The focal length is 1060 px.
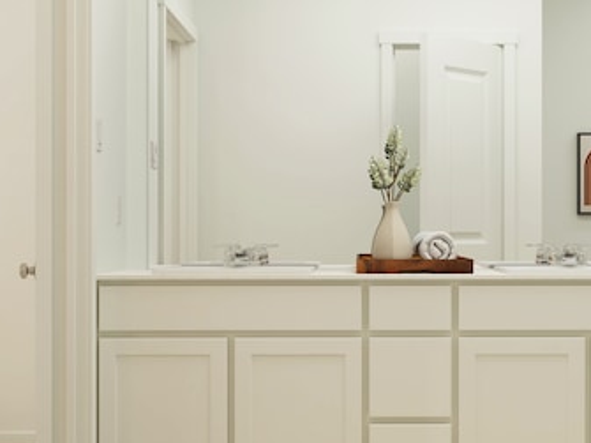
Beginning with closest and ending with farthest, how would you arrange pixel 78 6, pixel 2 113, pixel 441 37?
1. pixel 78 6
2. pixel 441 37
3. pixel 2 113

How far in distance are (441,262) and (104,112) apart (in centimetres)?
113

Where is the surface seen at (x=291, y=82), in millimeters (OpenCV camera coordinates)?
(-11, -483, 3683)

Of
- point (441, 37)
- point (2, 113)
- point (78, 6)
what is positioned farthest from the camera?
point (2, 113)

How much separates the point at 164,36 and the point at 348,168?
0.78 metres

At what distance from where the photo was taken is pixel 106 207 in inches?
129

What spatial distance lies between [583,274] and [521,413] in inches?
17.9

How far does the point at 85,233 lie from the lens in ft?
10.0

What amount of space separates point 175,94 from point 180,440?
1219mm

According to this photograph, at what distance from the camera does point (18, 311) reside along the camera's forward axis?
468 centimetres

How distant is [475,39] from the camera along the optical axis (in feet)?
11.9

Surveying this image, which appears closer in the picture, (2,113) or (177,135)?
(177,135)

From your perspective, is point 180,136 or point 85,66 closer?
point 85,66

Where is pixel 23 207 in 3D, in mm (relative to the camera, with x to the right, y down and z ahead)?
(-1163, -60, 4658)

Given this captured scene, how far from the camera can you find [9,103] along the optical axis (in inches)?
184

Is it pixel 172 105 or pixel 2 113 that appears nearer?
pixel 172 105

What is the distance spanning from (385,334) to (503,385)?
1.26ft

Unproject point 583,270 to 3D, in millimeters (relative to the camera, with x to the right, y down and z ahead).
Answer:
(877, 151, 3176)

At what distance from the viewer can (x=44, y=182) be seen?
3.01 meters

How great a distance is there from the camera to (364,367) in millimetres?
3138

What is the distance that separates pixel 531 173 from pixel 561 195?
0.13m

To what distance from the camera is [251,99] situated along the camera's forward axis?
3.69 m

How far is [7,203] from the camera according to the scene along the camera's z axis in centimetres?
468
